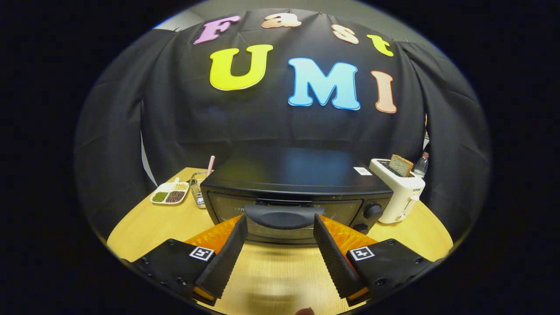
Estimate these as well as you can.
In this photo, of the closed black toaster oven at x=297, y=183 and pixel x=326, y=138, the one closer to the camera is the closed black toaster oven at x=297, y=183.
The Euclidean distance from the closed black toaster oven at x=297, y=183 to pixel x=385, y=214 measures 30.6 cm.
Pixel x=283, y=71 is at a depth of 51.3 cm.
